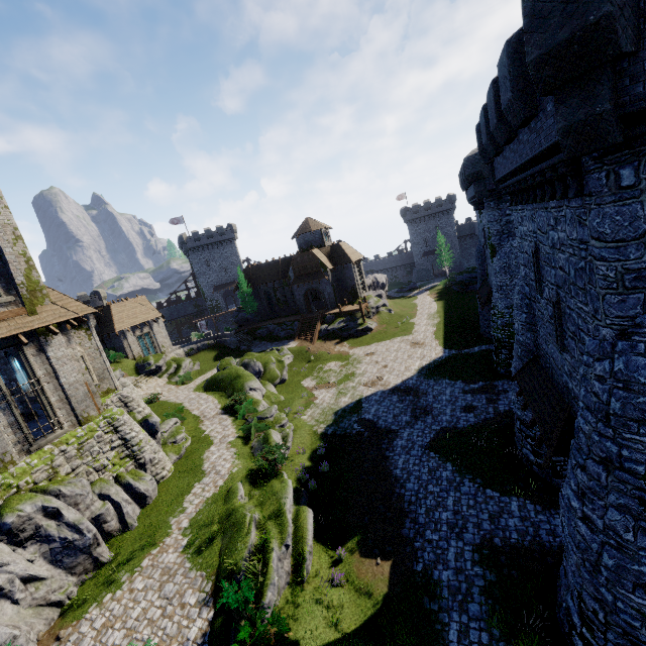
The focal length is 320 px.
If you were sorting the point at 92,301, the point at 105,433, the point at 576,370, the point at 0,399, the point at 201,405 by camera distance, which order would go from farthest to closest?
1. the point at 92,301
2. the point at 201,405
3. the point at 105,433
4. the point at 0,399
5. the point at 576,370

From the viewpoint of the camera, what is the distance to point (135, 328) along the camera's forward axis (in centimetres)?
4097

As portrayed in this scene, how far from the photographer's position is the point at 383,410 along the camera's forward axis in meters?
25.2

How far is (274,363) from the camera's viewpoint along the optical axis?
36.4m

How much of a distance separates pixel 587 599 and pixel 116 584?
55.7ft

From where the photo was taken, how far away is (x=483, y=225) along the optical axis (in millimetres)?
27500

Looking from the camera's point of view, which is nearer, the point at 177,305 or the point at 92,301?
the point at 92,301

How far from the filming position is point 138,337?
4131 cm

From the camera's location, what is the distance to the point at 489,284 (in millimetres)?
29500

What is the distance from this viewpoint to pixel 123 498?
1678 cm

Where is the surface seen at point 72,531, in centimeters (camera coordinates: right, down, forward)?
(-1084, 900, 1395)

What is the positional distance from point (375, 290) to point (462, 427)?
1425 inches

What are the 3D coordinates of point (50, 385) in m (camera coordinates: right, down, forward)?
(-13.98, 3.19, 16.59)

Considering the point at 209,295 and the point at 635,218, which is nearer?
the point at 635,218

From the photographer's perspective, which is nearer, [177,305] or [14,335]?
[14,335]

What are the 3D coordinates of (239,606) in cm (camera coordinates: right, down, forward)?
(-280, 953, 1088)

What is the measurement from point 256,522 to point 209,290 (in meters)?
60.2

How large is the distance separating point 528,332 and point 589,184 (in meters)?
9.52

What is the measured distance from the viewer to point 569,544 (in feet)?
31.7

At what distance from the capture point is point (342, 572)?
13844mm

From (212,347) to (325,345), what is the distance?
18428mm

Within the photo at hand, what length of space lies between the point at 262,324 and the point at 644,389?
4675cm

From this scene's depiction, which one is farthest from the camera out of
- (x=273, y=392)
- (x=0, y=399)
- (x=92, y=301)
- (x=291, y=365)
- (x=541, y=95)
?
(x=92, y=301)
